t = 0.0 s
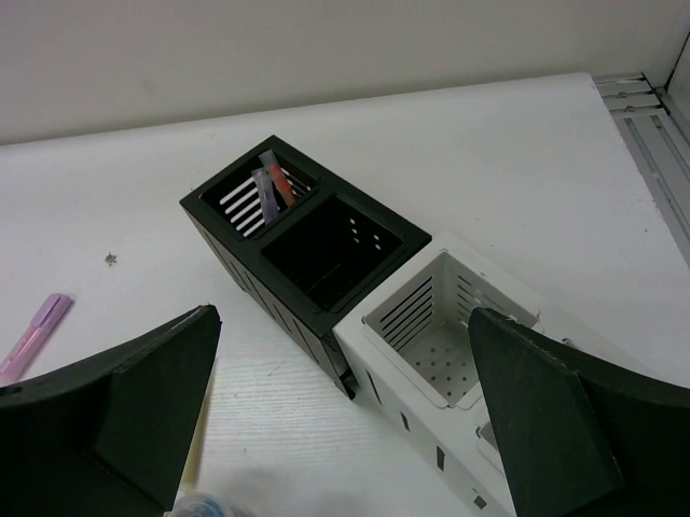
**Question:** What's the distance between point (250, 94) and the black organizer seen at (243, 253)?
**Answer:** 391mm

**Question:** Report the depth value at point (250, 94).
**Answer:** 621mm

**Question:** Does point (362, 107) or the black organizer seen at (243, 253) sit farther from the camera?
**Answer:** point (362, 107)

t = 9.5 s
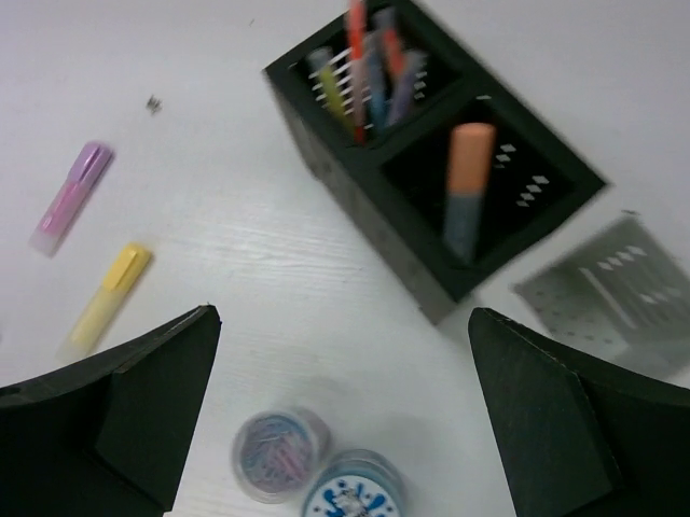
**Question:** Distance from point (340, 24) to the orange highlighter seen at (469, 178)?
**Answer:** 128mm

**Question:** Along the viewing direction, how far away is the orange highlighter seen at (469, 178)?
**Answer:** 263mm

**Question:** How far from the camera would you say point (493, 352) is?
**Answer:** 124mm

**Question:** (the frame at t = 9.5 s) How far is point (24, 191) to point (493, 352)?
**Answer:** 478mm

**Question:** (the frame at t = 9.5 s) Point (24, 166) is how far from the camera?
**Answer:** 429mm

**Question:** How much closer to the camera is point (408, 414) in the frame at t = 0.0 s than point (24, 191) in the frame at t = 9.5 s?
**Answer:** 173mm

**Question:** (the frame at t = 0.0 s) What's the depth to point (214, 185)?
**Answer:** 365mm

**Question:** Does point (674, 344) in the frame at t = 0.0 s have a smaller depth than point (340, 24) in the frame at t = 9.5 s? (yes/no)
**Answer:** no

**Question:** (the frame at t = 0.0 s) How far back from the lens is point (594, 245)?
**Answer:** 413mm

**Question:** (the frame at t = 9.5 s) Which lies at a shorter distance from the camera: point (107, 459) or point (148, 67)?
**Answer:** point (107, 459)

